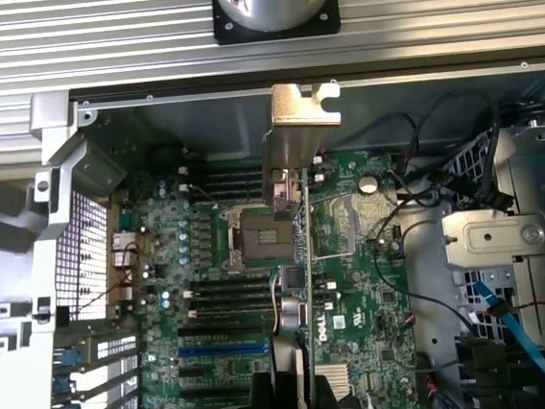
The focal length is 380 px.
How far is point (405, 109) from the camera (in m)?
0.329
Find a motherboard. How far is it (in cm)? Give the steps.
Pixel: (218, 272)
Edge pixels: (122, 307), (387, 288)
Size in pixels = √((387 - 122)² + (307 - 288)²) = 266 px
Real size ≈ 28.2 cm
Depth = focal length · real size / size in pixels = 380 · 28.2 / 266 = 40.3 cm
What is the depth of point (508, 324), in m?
0.273
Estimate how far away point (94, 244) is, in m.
0.359
